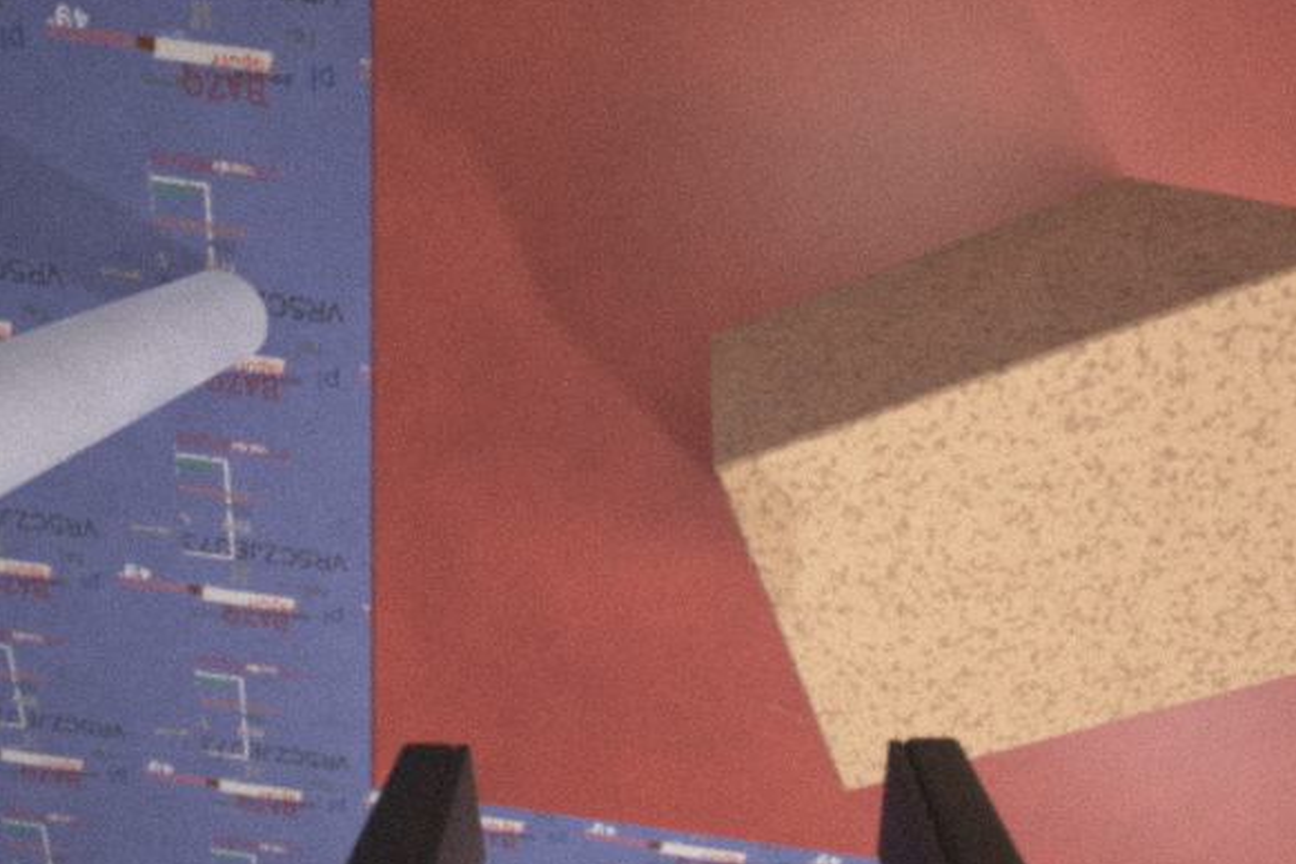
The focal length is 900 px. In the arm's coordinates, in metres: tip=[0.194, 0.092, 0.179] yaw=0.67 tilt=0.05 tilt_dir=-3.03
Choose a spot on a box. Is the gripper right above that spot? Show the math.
Box: pixel (1052, 470)
Spot straight below the gripper: (689, 481)
Gap right in the picture ~ 0.061 m
Gap up in the picture ~ 0.042 m
Picture right, in the arm's axes = (cos(yaw), sin(yaw)) = (cos(0.67), sin(0.67)) = (0.784, 0.621)
Picture up, in the arm's axes = (-sin(yaw), cos(yaw)) = (-0.621, 0.784)
Move = gap right * picture right + gap up * picture up = 0.061 * (0.784, 0.621) + 0.042 * (-0.621, 0.784) = (0.022, 0.071) m
Target = tip + move = (0.194, 0.092) + (0.022, 0.071) = (0.216, 0.163) m
Distance to move = sqrt(0.022**2 + 0.071**2) = 0.074 m
Lined up (within 0.02 m)? 0.074 >= 0.02, so no
